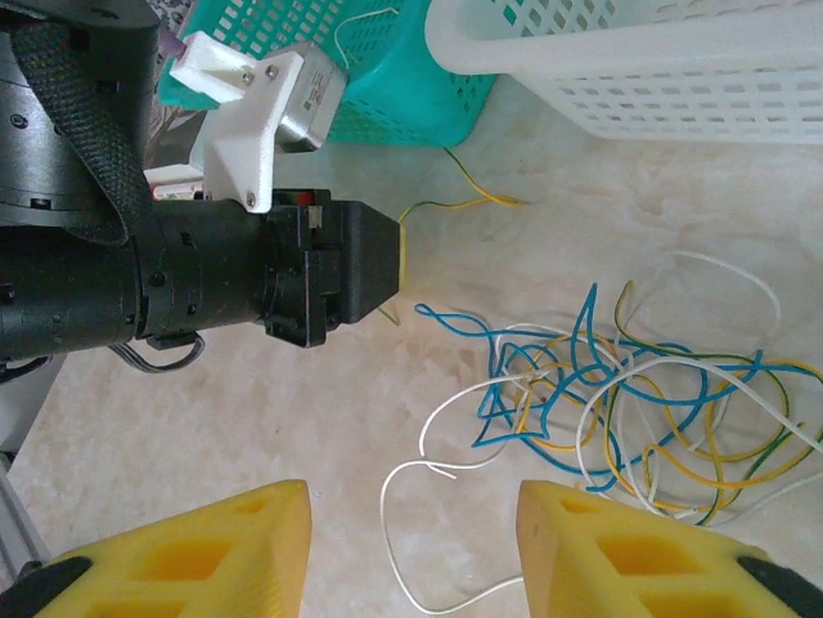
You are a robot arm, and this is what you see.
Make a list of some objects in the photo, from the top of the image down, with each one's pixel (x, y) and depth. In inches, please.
- white plastic basket: [689, 70]; 5.6 in
- teal plastic basket: [396, 93]; 9.8 in
- yellow wire: [506, 201]; 11.4 in
- yellow wire: [715, 457]; 7.5 in

